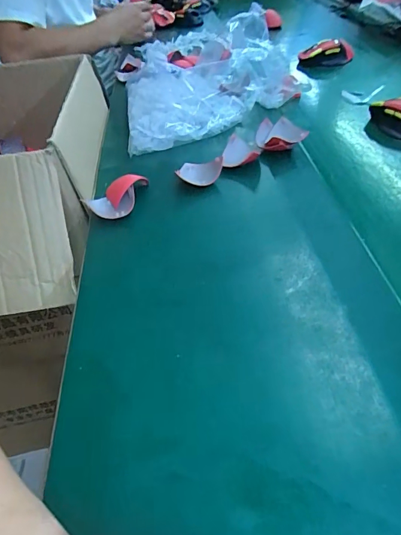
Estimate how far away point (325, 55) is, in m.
0.80
